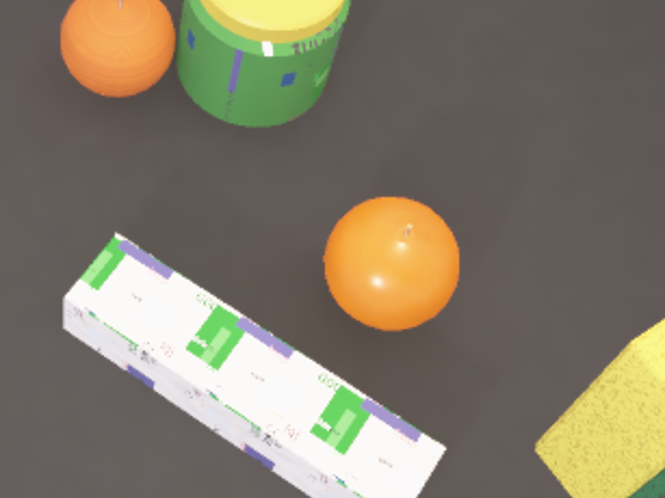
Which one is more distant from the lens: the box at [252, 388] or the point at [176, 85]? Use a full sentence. Of the box at [252, 388] and the point at [176, 85], the one sitting further away is the point at [176, 85].
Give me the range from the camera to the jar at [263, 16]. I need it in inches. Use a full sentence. The camera is separated from the jar at [263, 16] by 27.5 inches.
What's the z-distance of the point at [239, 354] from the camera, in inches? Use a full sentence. The depth of the point at [239, 354] is 26.6 inches.
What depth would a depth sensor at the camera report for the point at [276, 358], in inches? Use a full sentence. The distance from the camera to the point at [276, 358] comes out to 26.7 inches.
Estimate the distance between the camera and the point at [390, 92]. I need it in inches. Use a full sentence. The point at [390, 92] has a depth from the camera of 31.8 inches.
